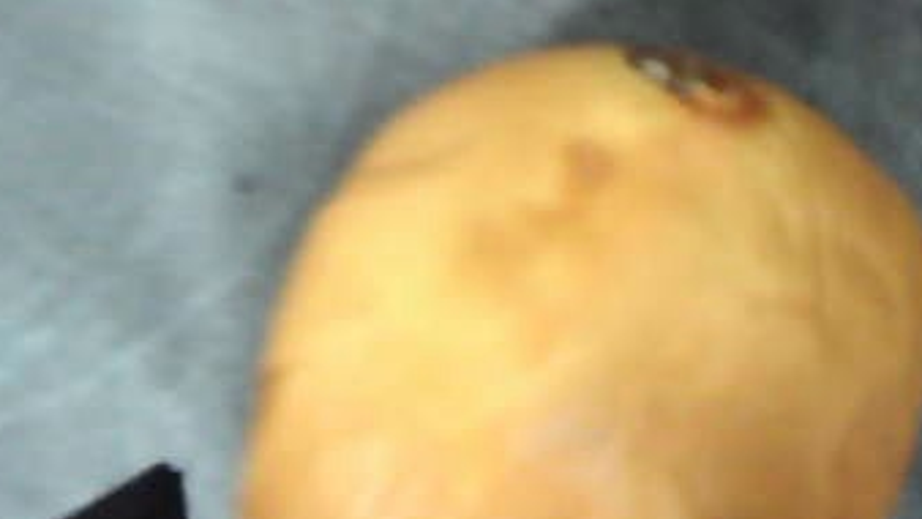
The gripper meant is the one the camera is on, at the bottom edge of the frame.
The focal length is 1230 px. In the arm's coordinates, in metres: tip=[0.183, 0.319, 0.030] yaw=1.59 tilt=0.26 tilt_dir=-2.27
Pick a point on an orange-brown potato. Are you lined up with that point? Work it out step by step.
Orange-brown potato: pixel (606, 334)
Spot straight below the gripper: (580, 502)
Error right in the image ≈ 0.009 m
Error up in the image ≈ 0.031 m
Image right, in the arm's axes = (cos(yaw), sin(yaw)) = (cos(1.59), sin(1.59)) = (-0.019, 1.000)
Image up, in the arm's axes = (-sin(yaw), cos(yaw)) = (-1.000, -0.019)
Move = error right * image right + error up * image up = 0.009 * (-0.019, 1.000) + 0.031 * (-1.000, -0.019) = (-0.031, 0.008) m
Target = tip + move = (0.183, 0.319) + (-0.031, 0.008) = (0.152, 0.327) m
Distance to move = sqrt((-0.031)^2 + 0.008^2) = 0.032 m
Lined up (within 0.02 m)? 0.032 >= 0.02, so no
